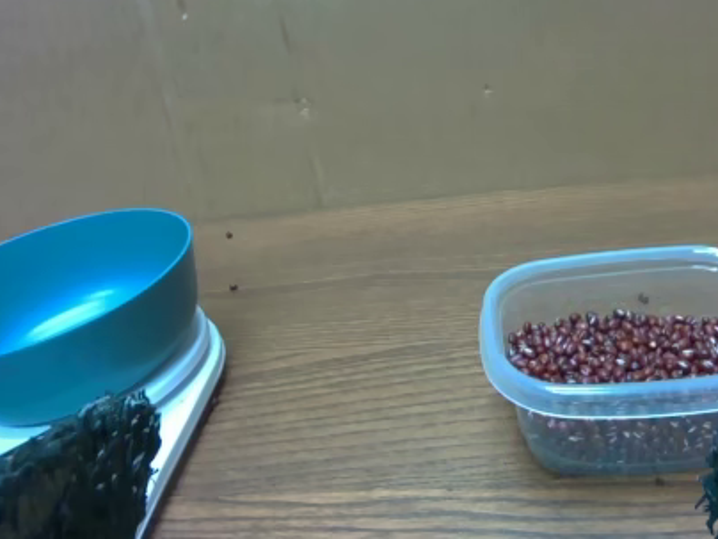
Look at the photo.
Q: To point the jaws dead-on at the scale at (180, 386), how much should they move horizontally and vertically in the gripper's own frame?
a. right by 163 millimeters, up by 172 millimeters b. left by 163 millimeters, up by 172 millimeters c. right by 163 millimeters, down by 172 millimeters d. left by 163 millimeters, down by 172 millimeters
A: d.
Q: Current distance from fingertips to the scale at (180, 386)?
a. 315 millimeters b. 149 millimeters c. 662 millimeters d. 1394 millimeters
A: a.
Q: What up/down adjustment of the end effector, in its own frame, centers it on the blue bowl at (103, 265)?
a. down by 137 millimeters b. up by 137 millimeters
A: a.
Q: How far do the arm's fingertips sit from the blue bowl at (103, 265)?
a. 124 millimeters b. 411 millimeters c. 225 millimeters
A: b.
